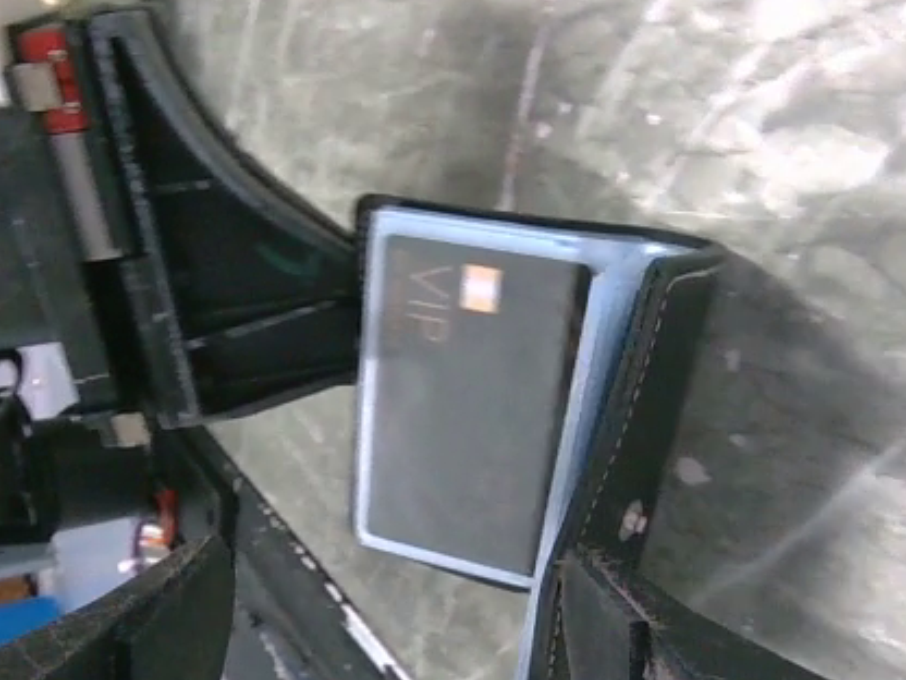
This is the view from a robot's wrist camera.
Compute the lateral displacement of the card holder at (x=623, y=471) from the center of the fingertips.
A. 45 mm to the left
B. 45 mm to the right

B. 45 mm to the right

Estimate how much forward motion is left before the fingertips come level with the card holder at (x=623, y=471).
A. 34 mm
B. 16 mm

A. 34 mm

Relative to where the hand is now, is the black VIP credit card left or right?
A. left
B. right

B. right

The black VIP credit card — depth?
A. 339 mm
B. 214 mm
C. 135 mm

B. 214 mm

